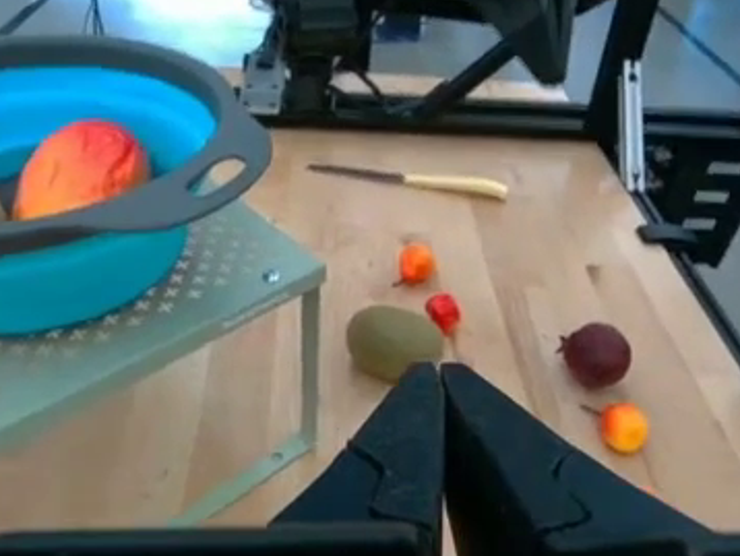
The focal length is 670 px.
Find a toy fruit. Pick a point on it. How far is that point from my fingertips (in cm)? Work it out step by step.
Where the fingertips would meet: pixel (432, 385), depth ≈ 11.0 cm
Toy fruit: pixel (87, 166), depth ≈ 31.3 cm
Ahead = object depth − fingertip depth = 31.3 − 11.0 = 20.3 cm
Right of the fingertips ≈ -14.3 cm
Down from the fingertips ≈ -6.7 cm
Straight-line distance = √(ahead² + right² + down²) = √(20.3² + (-14.3)² + (-6.7)²) = 25.7 cm
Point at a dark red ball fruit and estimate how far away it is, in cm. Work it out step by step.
Location: (598, 352)
Opposite edges: (583, 326), (612, 384)
Apparent span = √((612 − 583)² + (384 − 326)²) = 65 px
Real span ≈ 4.6 cm
Distance = focal length × real span / apparent span = 670 × 4.6 / 65 = 47.4 cm
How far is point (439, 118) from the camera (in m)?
0.820
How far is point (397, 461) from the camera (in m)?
0.071
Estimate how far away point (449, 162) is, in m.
0.772
